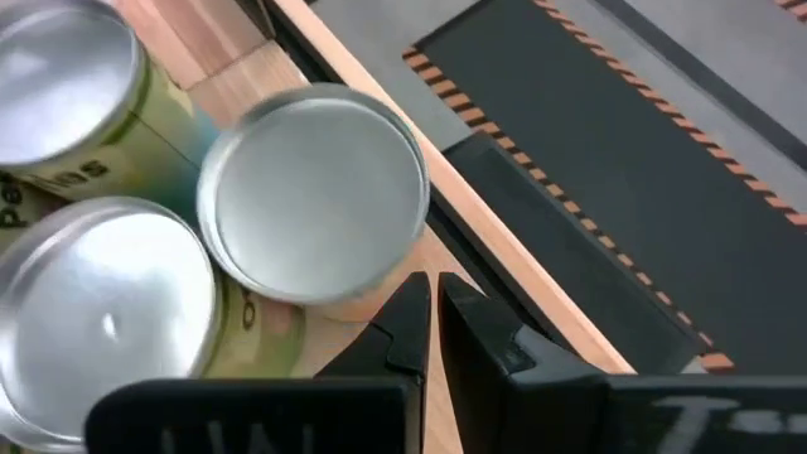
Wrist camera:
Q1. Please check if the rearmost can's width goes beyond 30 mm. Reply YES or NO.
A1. YES

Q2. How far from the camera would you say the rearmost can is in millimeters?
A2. 118

